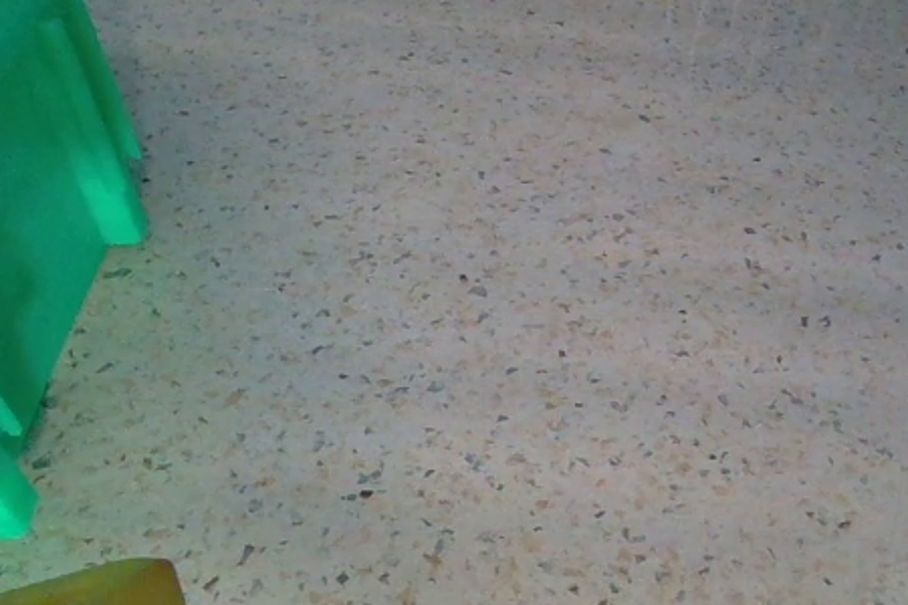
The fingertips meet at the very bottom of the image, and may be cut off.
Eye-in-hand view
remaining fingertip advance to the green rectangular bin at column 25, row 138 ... 101 mm
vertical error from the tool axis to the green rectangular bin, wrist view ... 30 mm up
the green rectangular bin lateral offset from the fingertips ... 120 mm left
